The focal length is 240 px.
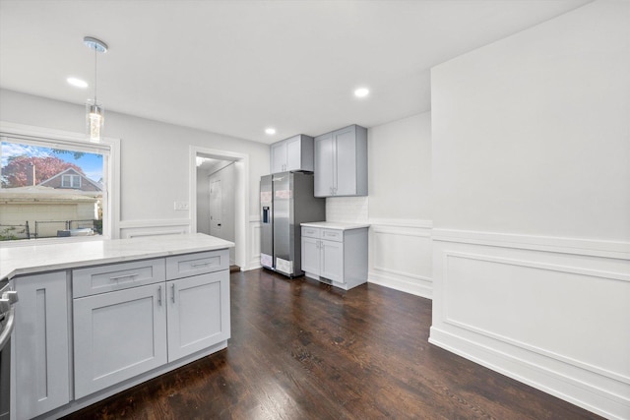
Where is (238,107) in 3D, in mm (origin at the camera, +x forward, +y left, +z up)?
(3004, 940, 1261)

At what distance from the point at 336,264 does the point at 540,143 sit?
2.57 metres

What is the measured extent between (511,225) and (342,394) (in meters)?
1.66

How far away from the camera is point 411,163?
11.1 ft

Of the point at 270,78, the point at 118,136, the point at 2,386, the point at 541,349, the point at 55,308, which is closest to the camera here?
the point at 2,386

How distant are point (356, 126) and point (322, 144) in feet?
2.30

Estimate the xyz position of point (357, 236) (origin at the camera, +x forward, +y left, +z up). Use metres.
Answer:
(3.72, -0.65, -0.41)

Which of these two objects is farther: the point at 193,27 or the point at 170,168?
the point at 170,168

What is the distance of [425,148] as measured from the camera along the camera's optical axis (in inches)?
126

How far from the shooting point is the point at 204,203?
6.42m

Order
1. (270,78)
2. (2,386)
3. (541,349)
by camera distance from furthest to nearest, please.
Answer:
(270,78), (541,349), (2,386)

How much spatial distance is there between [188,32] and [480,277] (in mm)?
2815

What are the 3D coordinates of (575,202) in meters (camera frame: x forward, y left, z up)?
(1.51, -1.62, 0.05)

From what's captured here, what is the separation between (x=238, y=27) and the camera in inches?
65.5

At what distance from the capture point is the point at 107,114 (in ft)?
10.0

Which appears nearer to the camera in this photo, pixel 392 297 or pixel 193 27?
pixel 193 27

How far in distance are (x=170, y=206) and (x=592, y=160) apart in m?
4.32

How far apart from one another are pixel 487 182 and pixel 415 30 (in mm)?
1220

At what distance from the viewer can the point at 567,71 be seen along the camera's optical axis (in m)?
1.54

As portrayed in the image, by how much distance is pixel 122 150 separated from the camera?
3170 mm

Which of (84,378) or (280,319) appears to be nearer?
(84,378)

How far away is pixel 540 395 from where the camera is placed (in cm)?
156

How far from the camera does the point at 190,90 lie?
8.41 ft
